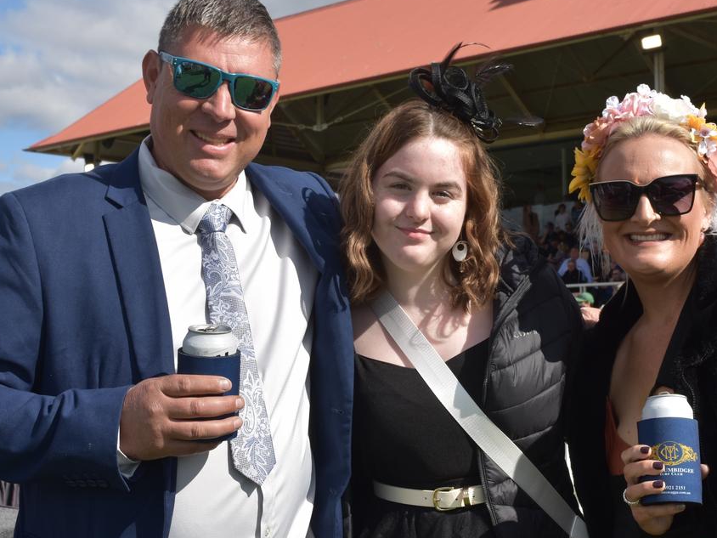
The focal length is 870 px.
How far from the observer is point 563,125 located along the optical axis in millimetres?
22625

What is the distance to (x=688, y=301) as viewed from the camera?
2392mm

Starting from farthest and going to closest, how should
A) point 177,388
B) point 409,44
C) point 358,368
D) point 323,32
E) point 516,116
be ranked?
1. point 323,32
2. point 409,44
3. point 516,116
4. point 358,368
5. point 177,388

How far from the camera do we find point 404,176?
8.79 ft

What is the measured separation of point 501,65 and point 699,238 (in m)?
1.01

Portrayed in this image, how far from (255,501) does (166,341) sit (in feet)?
1.58

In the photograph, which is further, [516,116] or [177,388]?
[516,116]

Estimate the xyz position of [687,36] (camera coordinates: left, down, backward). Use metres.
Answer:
(-5.71, -4.04, -14.92)

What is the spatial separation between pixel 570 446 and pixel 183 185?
4.67ft

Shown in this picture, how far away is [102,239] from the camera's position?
2255 mm

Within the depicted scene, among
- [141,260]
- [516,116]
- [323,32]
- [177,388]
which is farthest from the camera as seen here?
[323,32]

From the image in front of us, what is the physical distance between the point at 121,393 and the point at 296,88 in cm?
1716

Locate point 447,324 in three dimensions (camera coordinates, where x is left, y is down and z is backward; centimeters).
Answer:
(-28, 18, -276)

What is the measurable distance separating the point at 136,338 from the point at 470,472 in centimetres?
107

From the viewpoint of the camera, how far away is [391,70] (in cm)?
1712

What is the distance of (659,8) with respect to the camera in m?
14.1

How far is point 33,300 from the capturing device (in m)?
2.10

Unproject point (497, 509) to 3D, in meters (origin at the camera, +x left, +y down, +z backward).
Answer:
(-0.40, 0.70, -2.52)

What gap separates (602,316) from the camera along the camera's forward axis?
109 inches

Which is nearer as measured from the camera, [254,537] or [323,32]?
[254,537]

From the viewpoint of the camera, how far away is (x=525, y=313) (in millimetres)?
2697

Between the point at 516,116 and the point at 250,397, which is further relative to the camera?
the point at 516,116

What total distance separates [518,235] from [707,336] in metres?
0.89
